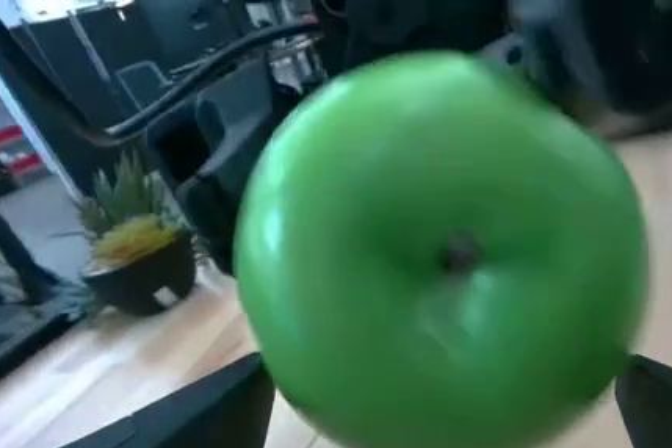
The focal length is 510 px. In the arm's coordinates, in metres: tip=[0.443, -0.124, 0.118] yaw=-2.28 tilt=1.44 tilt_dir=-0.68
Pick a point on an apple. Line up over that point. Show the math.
Apple: pixel (445, 259)
Going straight down, the gripper lands at: (449, 376)
Gap right in the picture ≈ 0.004 m
Gap up in the picture ≈ -0.010 m (as if seen from straight overhead; perspective puts the point's pixel above the landing spot)
Picture right, in the arm's axes = (cos(yaw), sin(yaw)) = (cos(-2.28), sin(-2.28)) = (-0.651, -0.759)
Picture up, in the arm's axes = (-sin(yaw), cos(yaw)) = (0.759, -0.651)
Move = gap right × picture right + gap up × picture up = 0.004 × (-0.651, -0.759) + (-0.010) × (0.759, -0.651) = (-0.010, 0.003) m
New position = tip + move = (0.443, -0.124) + (-0.010, 0.003) = (0.433, -0.121) m
Length of the move = √((-0.010)² + 0.003²) = 0.010 m
Lined up before moving (within 0.02 m)? 0.010 < 0.02, so yes
